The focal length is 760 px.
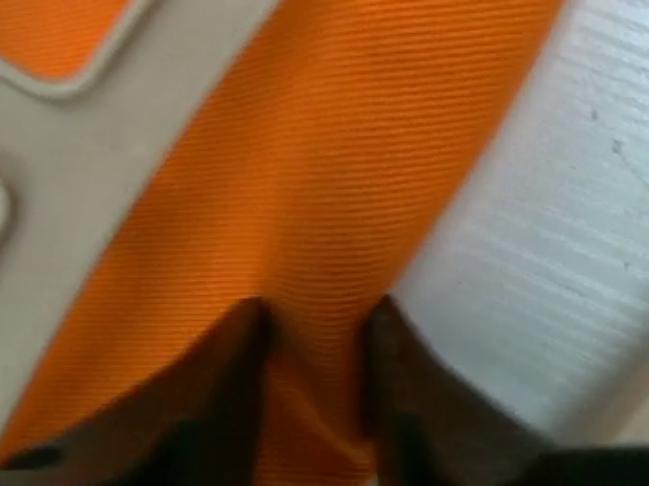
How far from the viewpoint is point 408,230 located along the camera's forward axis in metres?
0.134

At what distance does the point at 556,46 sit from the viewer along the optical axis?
0.143 metres

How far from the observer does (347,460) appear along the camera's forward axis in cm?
14.2

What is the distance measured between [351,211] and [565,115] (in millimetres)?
47

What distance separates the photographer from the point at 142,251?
0.476 feet

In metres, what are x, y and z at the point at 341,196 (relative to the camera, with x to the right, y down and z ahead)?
(0.003, -0.008, 0.129)

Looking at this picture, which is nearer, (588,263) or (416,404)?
(416,404)

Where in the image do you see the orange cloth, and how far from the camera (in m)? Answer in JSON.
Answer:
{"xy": [454, 98], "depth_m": 0.127}

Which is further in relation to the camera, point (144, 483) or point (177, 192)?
point (177, 192)

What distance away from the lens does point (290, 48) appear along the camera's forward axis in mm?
130

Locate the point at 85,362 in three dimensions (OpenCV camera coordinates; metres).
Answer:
(-0.047, 0.024, 0.152)

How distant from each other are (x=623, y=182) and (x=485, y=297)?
34 mm

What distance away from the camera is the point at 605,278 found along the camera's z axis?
14.0cm

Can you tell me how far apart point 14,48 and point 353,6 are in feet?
0.255

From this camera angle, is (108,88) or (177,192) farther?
(177,192)

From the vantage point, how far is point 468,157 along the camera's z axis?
134mm

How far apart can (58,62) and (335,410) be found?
89 mm

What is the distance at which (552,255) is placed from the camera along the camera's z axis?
14.3cm
